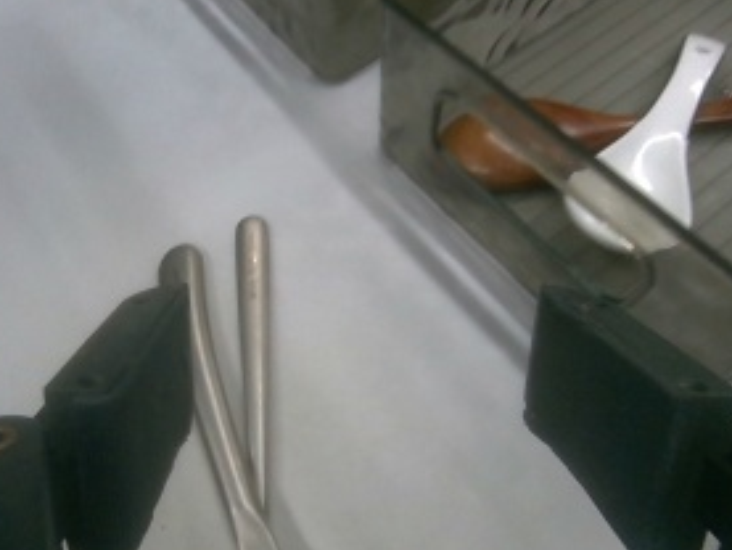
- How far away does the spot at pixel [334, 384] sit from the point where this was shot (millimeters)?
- The depth is 202 millimeters.
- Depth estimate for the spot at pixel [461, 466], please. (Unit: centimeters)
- I'd estimate 19.0 centimeters.
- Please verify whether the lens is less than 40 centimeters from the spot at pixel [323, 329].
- yes
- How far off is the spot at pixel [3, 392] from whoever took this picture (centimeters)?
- 20.0 centimeters.
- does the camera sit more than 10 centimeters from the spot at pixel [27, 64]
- yes
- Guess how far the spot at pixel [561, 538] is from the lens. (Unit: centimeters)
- Maybe 18.1 centimeters.
